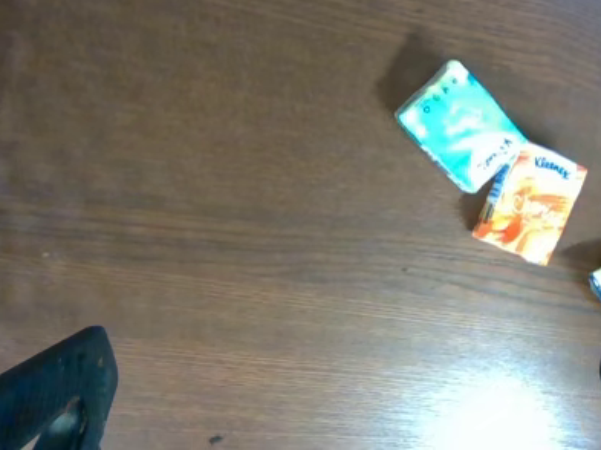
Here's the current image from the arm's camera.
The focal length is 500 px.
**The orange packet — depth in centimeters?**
About 34.3 cm.

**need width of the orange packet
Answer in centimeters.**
Somewhere near 5.9 cm.

